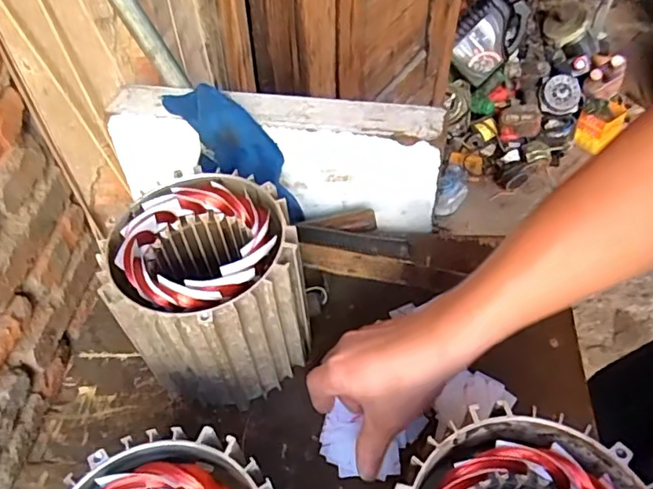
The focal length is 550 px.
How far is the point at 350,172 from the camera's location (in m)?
0.581

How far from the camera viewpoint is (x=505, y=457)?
30.8cm

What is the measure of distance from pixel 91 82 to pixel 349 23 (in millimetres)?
404

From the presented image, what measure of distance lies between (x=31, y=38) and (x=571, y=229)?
1.935 ft

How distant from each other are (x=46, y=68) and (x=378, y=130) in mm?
400

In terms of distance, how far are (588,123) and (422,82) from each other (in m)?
0.556

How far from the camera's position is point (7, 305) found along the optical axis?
2.192ft

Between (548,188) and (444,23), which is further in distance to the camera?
(548,188)

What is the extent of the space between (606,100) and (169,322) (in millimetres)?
1412

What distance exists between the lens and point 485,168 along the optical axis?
5.165 feet

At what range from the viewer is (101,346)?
0.528m

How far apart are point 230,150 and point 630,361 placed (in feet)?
1.610

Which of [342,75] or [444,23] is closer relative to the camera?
[342,75]

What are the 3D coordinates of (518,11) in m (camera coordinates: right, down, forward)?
(0.486, -0.592, 1.403)

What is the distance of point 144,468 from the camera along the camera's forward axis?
32.6 centimetres

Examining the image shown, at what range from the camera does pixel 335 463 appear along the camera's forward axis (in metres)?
0.453

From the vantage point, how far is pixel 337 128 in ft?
1.807

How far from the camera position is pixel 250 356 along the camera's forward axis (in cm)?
43.9

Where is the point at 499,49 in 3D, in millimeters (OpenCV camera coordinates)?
(458, -516, 1466)

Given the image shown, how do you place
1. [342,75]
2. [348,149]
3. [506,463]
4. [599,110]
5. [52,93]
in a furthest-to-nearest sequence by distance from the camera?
[599,110], [342,75], [52,93], [348,149], [506,463]

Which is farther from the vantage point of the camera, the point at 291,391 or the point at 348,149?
the point at 348,149

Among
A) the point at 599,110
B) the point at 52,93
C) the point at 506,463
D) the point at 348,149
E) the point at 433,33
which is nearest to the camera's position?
the point at 506,463

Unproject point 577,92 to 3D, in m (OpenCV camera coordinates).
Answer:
(0.651, -0.395, 1.436)
